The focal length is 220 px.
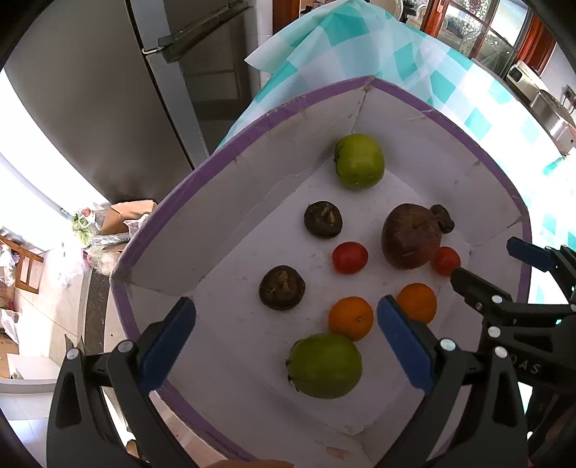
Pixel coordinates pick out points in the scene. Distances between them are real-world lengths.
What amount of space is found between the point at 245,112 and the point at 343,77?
0.120m

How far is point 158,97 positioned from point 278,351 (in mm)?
513

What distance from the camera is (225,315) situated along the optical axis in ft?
0.669

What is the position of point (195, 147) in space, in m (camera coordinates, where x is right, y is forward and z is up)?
(-0.240, 0.512, 0.235)

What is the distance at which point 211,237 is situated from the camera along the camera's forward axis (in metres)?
0.183

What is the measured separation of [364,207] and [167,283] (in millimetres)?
223

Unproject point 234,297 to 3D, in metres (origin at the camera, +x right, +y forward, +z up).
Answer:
(-0.052, 0.211, -0.060)

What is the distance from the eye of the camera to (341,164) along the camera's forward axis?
22.8 centimetres

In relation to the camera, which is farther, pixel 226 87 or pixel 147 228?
pixel 226 87

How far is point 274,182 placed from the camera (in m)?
0.212

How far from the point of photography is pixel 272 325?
0.202 metres

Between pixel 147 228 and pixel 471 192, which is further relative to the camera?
pixel 471 192

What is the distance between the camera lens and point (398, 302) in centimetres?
19.1

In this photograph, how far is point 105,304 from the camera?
85.4 centimetres

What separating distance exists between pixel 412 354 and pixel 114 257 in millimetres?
1244

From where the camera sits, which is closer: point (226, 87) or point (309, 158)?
point (309, 158)

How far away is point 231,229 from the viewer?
0.667 ft
